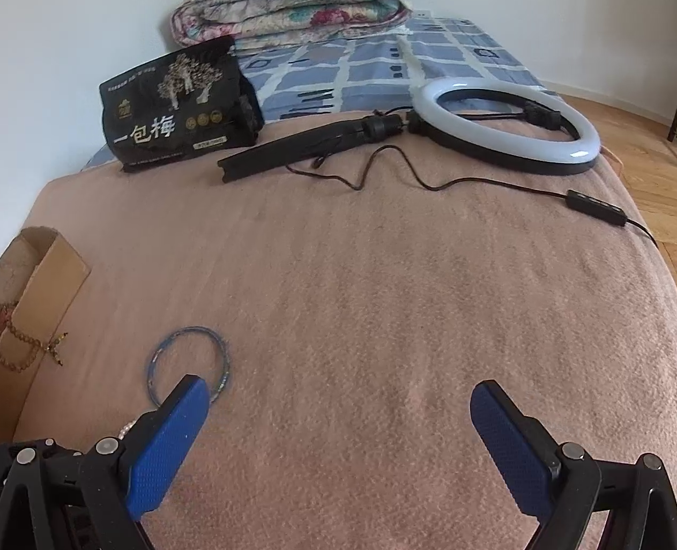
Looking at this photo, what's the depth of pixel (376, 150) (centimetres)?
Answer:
Roughly 34.2 centimetres
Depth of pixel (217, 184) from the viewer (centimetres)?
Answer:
Roughly 34.9 centimetres
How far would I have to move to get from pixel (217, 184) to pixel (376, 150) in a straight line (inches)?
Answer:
Roughly 7.2 inches
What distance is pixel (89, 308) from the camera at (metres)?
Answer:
Roughly 0.266 metres
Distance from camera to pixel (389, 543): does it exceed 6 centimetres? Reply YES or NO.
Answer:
YES
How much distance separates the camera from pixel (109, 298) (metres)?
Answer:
Roughly 0.269 metres
